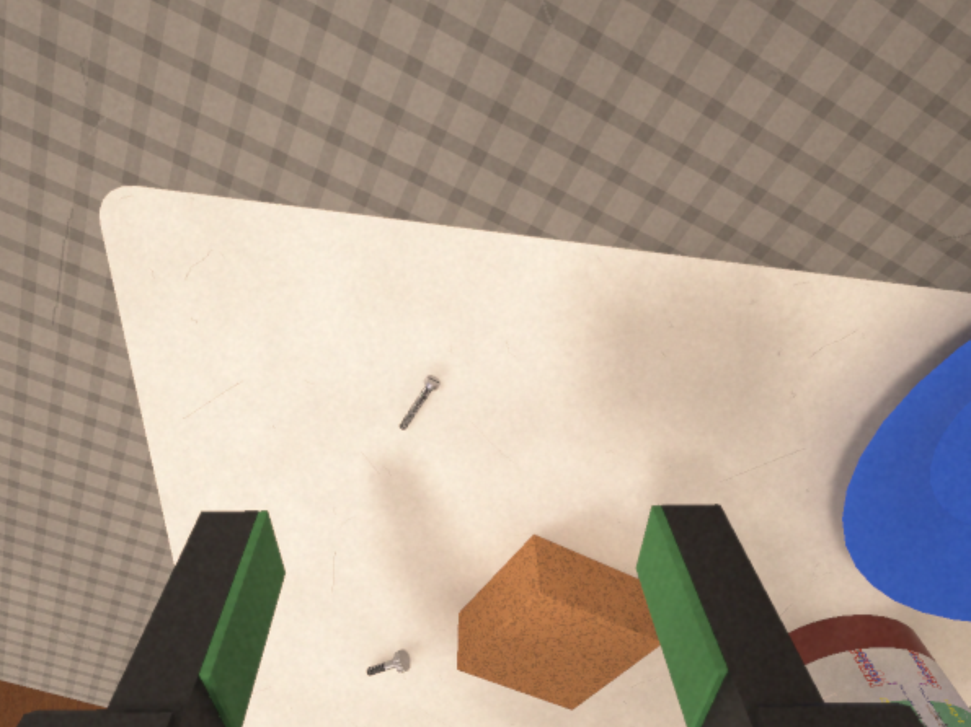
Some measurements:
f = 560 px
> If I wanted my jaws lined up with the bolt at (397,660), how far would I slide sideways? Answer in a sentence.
The lateral shift required before the jaws line up with the bolt at (397,660) is 2.7 cm to the left.
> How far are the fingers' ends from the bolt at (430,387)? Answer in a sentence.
The bolt at (430,387) is located 6.8 cm from the end effector's fingertips.
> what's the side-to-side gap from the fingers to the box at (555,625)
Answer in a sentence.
For the fingers to line up with the box at (555,625), the hand should shift 3.8 cm to the right.
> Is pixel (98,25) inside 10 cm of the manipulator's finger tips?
No
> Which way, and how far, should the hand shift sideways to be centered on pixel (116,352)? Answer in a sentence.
To line the gripper up with pixel (116,352), it needs to move 11.4 cm to the left.
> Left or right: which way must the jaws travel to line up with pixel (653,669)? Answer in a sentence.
In the photo, pixel (653,669) is found to the right of the gripper.
